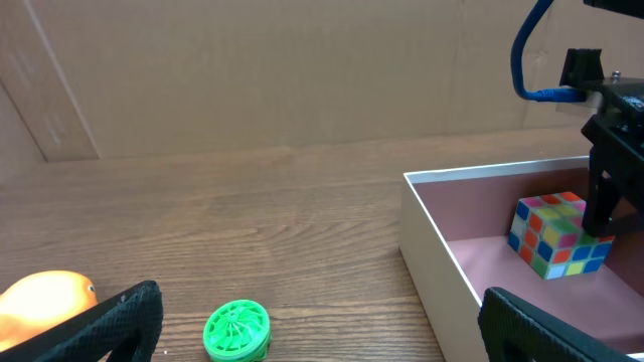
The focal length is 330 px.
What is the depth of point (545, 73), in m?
0.56
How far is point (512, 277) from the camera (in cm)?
30.7
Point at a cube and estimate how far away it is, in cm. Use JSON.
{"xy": [550, 241], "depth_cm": 28.5}
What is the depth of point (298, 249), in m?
0.36
